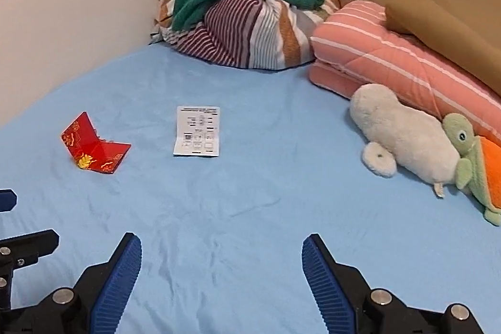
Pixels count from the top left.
Since the red card won't move, the white plush toy must go to the left in the image to meet it.
For the white instruction leaflet to get to the red card, it must be dragged across the image to the left.
